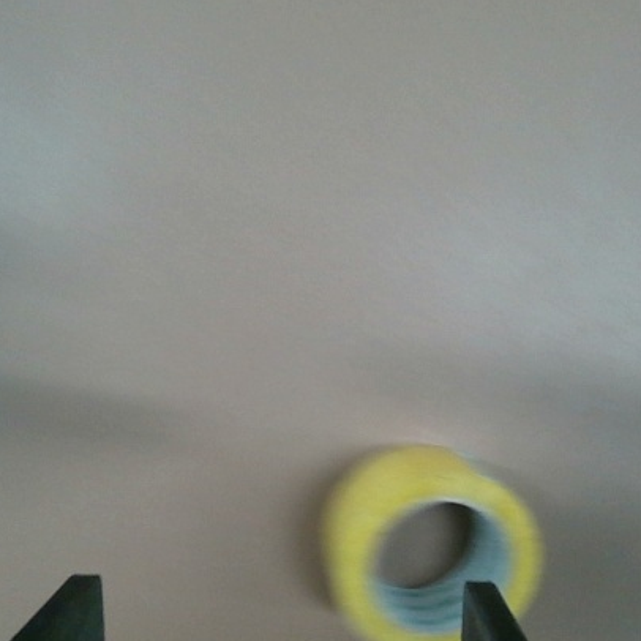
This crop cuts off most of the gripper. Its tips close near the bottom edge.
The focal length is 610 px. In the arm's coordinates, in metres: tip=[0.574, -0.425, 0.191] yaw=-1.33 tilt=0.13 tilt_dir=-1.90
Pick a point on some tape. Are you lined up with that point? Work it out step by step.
Tape: pixel (414, 624)
Going straight down, the gripper lands at: (267, 440)
Error right in the picture ≈ 0.079 m
Error up in the picture ≈ -0.103 m
Picture right, in the arm's axes = (cos(yaw), sin(yaw)) = (cos(-1.33), sin(-1.33)) = (0.238, -0.971)
Picture up, in the arm's axes = (-sin(yaw), cos(yaw)) = (0.971, 0.238)
Move = error right · picture right + error up · picture up = 0.079 · (0.238, -0.971) + (-0.103) · (0.971, 0.238) = (-0.081, -0.101) m
Goal = tip + move = (0.574, -0.425) + (-0.081, -0.101) = (0.493, -0.526) m
Length of the move = √((-0.081)² + (-0.101)²) = 0.129 m
Lined up (within 0.02 m)? 0.129 ≥ 0.02, so no
